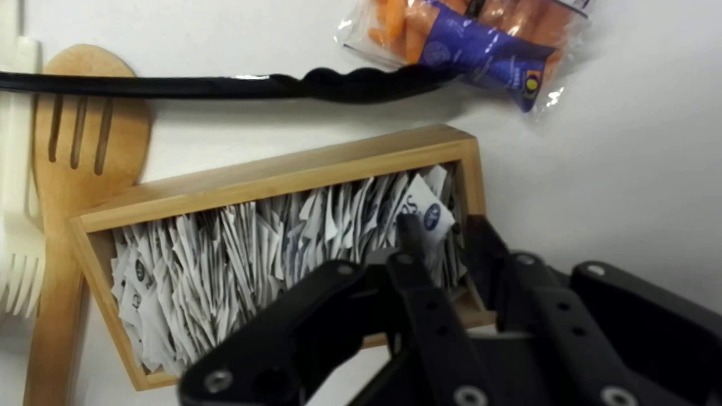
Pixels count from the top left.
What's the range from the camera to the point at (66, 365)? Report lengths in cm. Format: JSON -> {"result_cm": 25.3}
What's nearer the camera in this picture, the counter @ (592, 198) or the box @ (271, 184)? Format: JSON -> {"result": "box"}
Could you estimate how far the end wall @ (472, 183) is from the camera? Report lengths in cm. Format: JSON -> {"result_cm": 17.4}
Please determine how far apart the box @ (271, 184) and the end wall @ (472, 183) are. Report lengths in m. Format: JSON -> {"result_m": 0.084}
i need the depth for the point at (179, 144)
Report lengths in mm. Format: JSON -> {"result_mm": 224}
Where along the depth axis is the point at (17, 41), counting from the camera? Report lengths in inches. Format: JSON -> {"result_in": 8.1}
